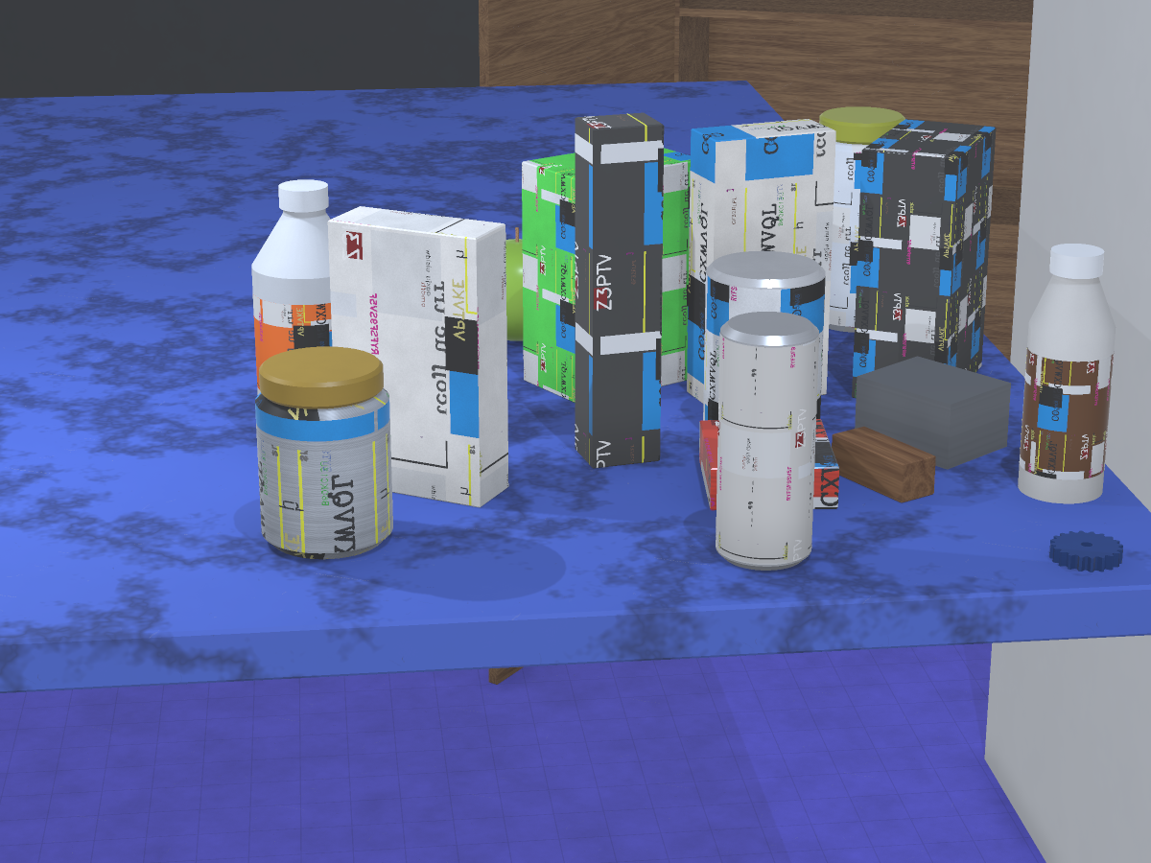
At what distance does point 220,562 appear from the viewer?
1.290 metres

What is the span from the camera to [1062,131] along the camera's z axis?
2.497 m

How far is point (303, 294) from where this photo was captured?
141.3 centimetres

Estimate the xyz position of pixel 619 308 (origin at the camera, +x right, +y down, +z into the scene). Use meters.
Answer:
(0.026, -0.074, 1.397)

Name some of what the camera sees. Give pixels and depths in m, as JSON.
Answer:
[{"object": "gear", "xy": [1086, 551], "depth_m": 1.281}]

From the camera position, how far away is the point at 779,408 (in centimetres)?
124.3

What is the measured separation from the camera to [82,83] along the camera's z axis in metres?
4.354

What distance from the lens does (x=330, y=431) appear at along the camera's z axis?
126.3 cm

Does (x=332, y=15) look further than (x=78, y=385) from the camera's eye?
Yes

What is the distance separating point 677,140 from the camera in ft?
7.478

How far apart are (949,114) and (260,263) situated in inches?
81.45

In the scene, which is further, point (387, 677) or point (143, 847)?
point (387, 677)

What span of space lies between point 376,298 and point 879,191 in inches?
13.82

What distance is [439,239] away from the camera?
4.332 ft

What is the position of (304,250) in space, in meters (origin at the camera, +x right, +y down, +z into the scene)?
(-0.164, -0.109, 1.414)

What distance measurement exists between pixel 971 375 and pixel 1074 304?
5.35 inches

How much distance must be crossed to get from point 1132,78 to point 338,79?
2.196 metres
